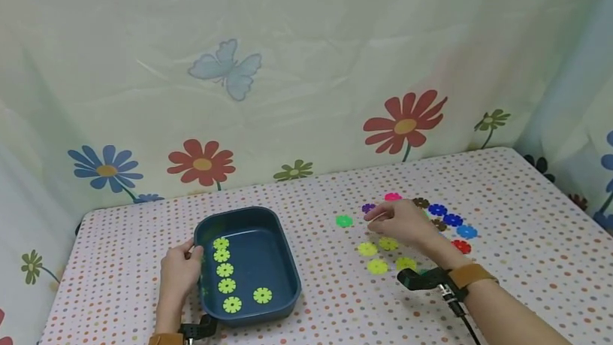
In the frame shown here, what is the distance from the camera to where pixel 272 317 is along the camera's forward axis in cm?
58.4

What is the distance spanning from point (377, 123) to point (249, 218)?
1.104 feet

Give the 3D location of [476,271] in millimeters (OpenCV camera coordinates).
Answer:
(213, 142, 506)

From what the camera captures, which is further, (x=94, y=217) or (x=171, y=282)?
(x=94, y=217)

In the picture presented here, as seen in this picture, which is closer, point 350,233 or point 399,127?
point 350,233

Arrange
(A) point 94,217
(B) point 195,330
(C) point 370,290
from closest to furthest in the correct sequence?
1. (B) point 195,330
2. (C) point 370,290
3. (A) point 94,217

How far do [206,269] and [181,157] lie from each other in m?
0.272

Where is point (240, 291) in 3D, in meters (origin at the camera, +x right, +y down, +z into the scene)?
(-0.116, 0.239, 0.621)

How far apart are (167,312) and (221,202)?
1.213ft

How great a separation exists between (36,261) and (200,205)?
366 mm

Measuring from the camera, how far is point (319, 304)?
0.604 metres

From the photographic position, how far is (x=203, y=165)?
771mm

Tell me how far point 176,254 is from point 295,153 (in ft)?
1.208

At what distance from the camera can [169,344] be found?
17.61 inches

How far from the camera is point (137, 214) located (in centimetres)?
79.6

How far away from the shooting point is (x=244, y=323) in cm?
57.3

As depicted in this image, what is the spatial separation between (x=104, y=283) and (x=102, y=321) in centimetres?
9.1

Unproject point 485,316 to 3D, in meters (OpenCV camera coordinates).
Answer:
(0.211, 0.193, 0.471)

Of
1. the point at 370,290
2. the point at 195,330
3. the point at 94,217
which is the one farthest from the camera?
the point at 94,217

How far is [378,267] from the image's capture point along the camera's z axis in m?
0.659

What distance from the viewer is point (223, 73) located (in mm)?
615

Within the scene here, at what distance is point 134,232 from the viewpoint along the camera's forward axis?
2.472 feet
